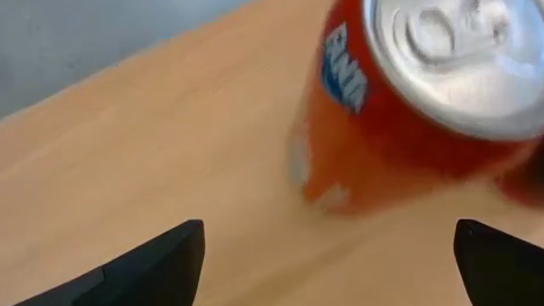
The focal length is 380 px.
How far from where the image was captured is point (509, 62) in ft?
0.286

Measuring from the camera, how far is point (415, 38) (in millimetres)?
86

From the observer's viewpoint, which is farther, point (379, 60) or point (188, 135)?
point (188, 135)

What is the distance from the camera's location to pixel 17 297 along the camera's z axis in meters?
0.176

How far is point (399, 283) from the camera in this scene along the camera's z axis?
0.182 m

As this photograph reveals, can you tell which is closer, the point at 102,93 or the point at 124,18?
the point at 102,93

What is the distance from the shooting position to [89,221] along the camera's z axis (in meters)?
0.186

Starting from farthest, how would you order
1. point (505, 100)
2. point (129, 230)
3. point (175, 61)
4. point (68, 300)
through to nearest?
point (175, 61)
point (129, 230)
point (505, 100)
point (68, 300)

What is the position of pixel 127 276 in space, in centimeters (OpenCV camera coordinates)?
(-2.7, 2.3, 7.1)

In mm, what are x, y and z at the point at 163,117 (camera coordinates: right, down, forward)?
(-56, -18, 200)

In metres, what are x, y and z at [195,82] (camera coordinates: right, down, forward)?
(-0.041, -0.037, 0.207)

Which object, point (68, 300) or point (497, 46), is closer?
point (68, 300)

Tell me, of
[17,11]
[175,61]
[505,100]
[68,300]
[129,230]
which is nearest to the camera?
[68,300]

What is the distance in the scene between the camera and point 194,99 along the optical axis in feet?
0.672

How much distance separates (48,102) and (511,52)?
0.204m

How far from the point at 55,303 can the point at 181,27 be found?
1356 mm

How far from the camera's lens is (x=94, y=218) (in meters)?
0.186

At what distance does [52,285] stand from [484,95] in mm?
193

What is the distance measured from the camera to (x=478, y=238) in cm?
8.8

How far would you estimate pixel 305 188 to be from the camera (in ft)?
0.587

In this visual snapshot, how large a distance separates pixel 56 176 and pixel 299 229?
123 mm

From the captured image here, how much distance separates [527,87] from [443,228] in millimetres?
122

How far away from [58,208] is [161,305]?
0.439ft
